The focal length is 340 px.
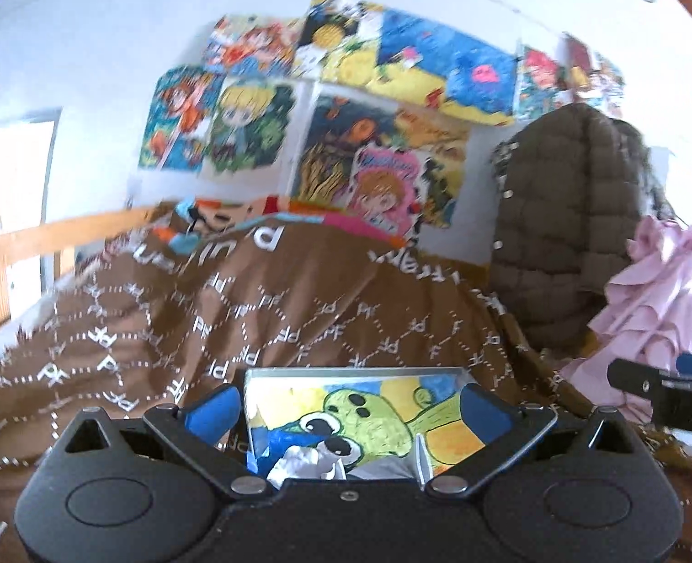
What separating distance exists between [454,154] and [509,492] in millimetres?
1141

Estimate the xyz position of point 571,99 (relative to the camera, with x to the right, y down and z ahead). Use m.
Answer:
(0.877, -0.736, 0.988)

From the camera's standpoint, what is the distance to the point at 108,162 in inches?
37.52

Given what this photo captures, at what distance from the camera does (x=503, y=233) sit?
2.694 feet

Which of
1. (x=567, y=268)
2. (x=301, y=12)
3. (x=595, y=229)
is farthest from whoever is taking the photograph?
(x=301, y=12)

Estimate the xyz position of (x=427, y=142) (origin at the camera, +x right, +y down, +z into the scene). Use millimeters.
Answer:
(260, -455, 1026)

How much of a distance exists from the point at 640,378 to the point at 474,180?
104.8 centimetres

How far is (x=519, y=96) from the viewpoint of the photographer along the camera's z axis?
996mm

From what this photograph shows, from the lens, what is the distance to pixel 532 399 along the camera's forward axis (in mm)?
509

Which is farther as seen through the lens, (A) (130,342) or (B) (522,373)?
(B) (522,373)

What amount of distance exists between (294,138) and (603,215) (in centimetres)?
88.4

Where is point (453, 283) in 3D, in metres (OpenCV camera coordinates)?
(0.221, 0.003, 0.680)

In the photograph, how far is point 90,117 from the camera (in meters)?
0.903

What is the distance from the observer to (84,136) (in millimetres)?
917

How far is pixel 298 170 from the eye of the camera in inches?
40.11

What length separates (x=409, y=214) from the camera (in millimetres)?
1067

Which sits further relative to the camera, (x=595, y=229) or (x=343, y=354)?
(x=595, y=229)

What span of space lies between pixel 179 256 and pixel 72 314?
1.120 ft

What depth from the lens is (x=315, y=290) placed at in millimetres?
580

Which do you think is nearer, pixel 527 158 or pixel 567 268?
pixel 567 268

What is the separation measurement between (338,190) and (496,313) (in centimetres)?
60.7

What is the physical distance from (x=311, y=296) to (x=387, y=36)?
949 mm

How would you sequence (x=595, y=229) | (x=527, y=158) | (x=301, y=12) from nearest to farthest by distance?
(x=595, y=229) < (x=527, y=158) < (x=301, y=12)
